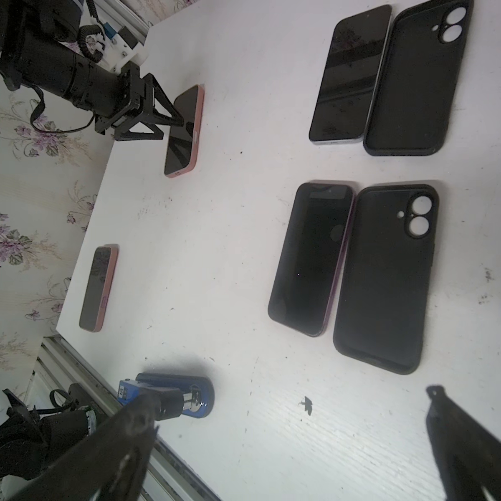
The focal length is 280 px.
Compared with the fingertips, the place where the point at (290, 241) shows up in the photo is higher.
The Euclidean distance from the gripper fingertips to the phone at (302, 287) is 19.8 cm.
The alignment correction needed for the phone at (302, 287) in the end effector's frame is 1.9 cm right and 7.9 cm down.
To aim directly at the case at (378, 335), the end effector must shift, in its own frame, down.
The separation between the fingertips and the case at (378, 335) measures 17.0 cm.
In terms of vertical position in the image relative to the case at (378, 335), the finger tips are further down.
